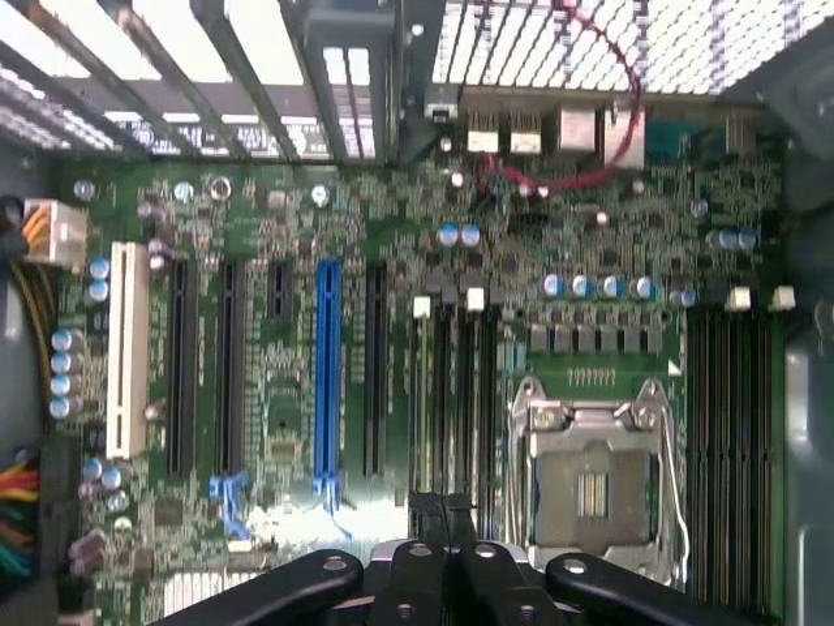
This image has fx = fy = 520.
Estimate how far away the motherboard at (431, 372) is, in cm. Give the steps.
Actual size ≈ 30.8 cm
Edges: (53, 381), (769, 364)
Size in the image = √((769 - 53)² + (381 - 364)²) = 716 px
Depth = focal length · actual size / size in the image = 520 · 30.8 / 716 = 22.4 cm
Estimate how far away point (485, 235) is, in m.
0.227
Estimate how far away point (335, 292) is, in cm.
21.5
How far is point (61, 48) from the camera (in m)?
0.134
